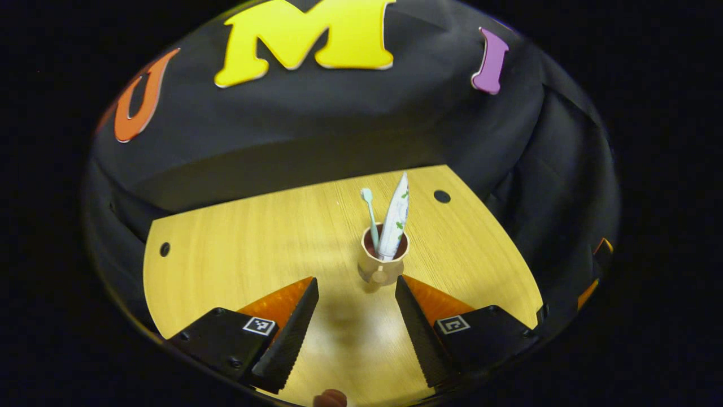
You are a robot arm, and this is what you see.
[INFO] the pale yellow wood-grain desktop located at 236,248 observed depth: 35.7cm
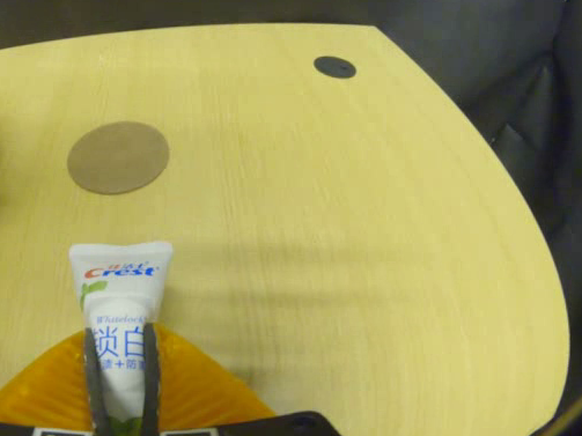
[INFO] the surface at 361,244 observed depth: 28.3cm
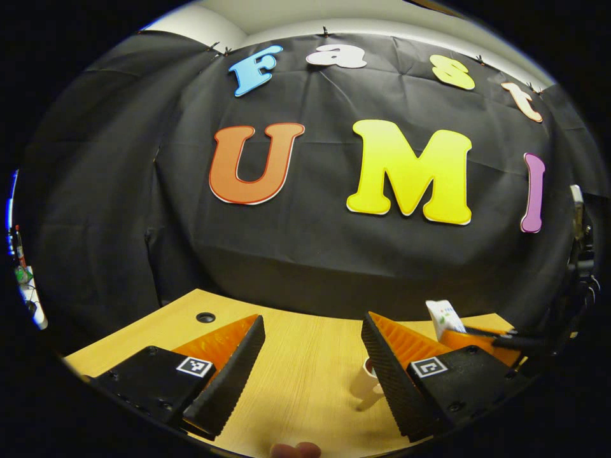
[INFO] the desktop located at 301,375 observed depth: 26.8cm
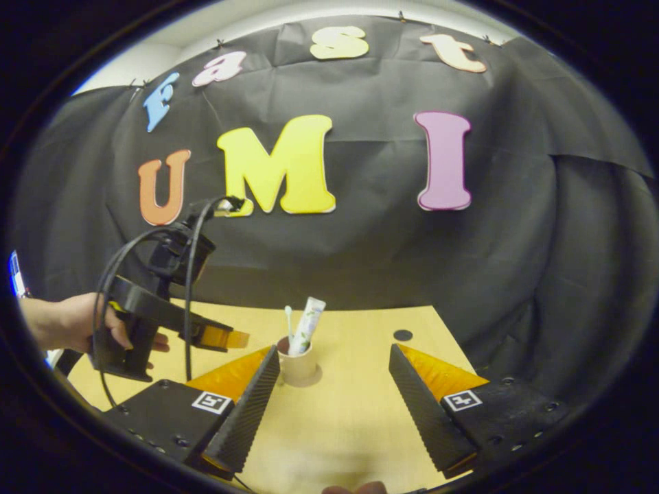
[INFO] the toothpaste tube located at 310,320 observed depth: 42.3cm
